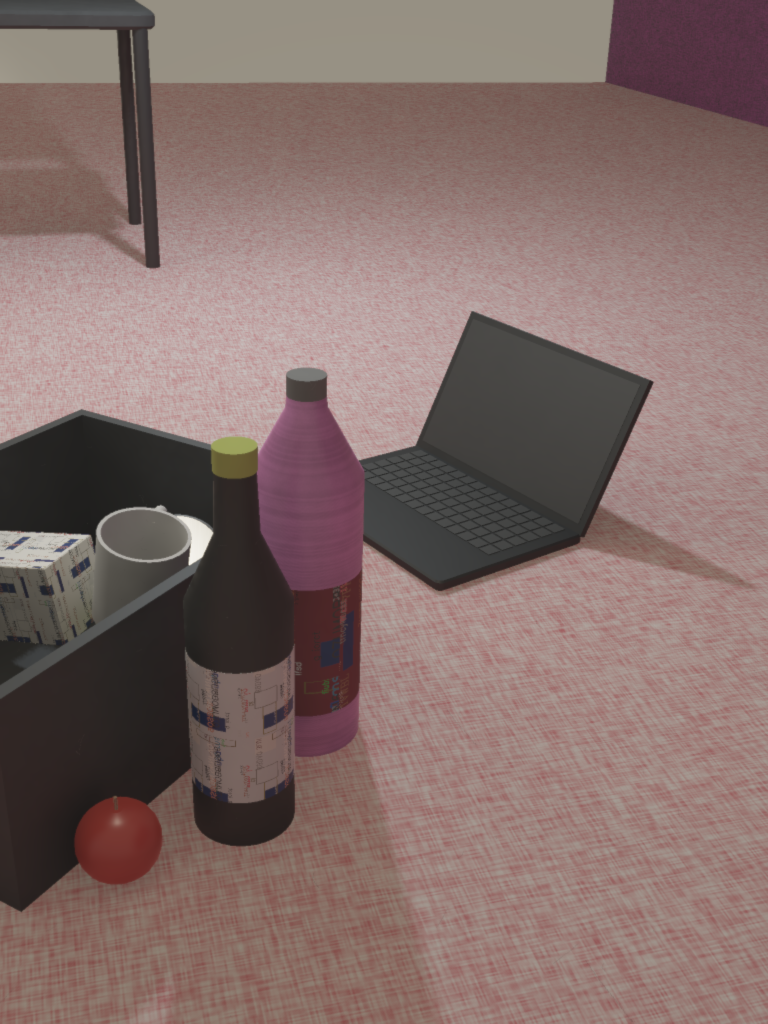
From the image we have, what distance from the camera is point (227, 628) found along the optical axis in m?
0.789

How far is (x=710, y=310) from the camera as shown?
2.166 metres

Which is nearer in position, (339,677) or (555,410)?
(339,677)

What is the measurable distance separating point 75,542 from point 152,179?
1408 millimetres

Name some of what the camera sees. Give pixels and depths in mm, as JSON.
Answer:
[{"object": "mug", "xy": [136, 542], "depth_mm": 998}, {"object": "laptop", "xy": [502, 457], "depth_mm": 1416}]

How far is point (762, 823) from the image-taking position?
35.81 inches

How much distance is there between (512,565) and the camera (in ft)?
4.145

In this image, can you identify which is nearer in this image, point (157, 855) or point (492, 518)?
point (157, 855)

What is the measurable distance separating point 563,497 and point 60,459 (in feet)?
1.796

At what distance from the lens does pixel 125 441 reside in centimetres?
114.7

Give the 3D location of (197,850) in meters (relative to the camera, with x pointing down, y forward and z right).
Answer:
(0.245, 0.865, -0.135)

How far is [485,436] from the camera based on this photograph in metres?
1.442

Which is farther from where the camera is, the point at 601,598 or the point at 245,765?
the point at 601,598

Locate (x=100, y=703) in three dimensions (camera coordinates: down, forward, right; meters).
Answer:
(0.133, 0.826, -0.196)

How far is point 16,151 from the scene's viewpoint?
11.254 feet

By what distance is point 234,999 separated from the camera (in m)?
0.746

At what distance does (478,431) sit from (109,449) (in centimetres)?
48.1

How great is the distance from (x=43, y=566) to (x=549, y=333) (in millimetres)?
1229
